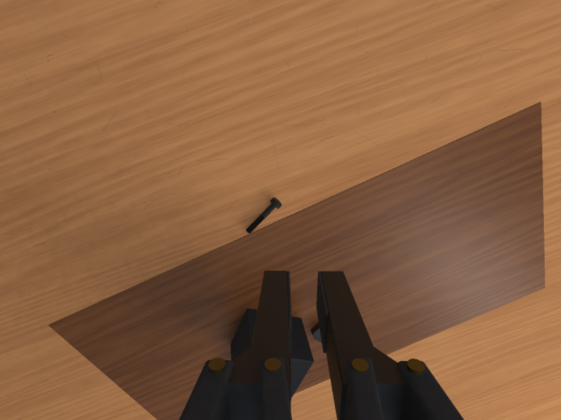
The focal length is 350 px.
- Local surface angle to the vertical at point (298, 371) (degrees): 90°
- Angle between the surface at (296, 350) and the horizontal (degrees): 90°
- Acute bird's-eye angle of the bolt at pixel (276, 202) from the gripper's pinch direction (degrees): 46°
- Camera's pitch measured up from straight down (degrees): 30°
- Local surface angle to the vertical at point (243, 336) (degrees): 0°
